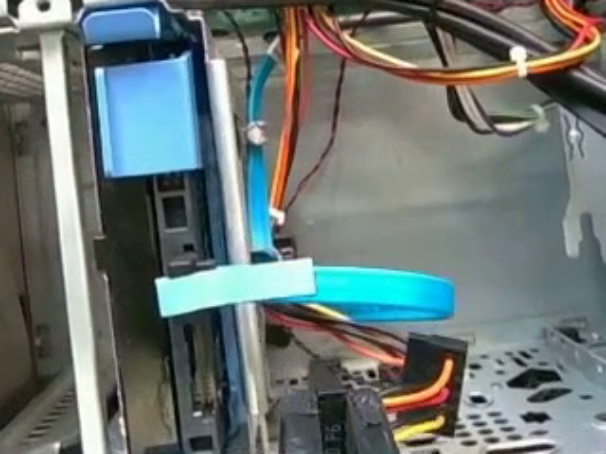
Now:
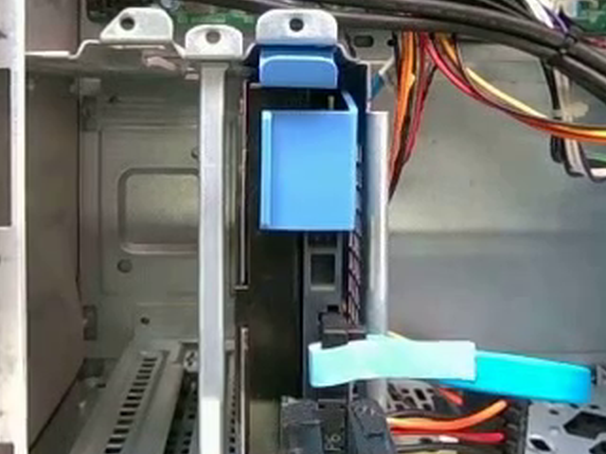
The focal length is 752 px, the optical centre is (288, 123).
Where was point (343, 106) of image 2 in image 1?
[176, 57]
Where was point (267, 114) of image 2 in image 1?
[100, 70]
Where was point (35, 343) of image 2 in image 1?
out of view
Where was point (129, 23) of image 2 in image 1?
out of view
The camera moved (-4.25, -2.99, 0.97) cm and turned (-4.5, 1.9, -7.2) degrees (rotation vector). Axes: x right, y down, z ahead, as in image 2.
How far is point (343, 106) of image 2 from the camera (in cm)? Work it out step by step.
Same point in image 1: (176, 57)
Lens distortion: small
With the camera's turn undone = (176, 57) rotated by (4.5, -1.9, 7.2) degrees = (162, -19)
Parallax in x = 162 - 343 = -181 px
Pixels from centre = 162 - 288 = -126 px
Depth = (focal length * move right - pixels from centre * move ahead) / parallax = (752 * (-4.25) - (-126) * 0.97) / (-181) = (-3196 - (-122.22)) / (-181) = -3073.78 / (-181) = 17.0 cm
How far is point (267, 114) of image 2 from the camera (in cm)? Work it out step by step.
Same point in image 1: (100, 70)
Lens distortion: small
With the camera's turn undone = (100, 70) rotated by (4.5, -1.9, 7.2) degrees = (83, -16)
Parallax in x = 83 - 267 = -184 px
Pixels from centre = 83 - 288 = -205 px
Depth = (focal length * move right - pixels from centre * move ahead) / parallax = (752 * (-4.25) - (-205) * 0.97) / (-184) = (-3196 - (-198.85)) / (-184) = -2997.15 / (-184) = 16.3 cm
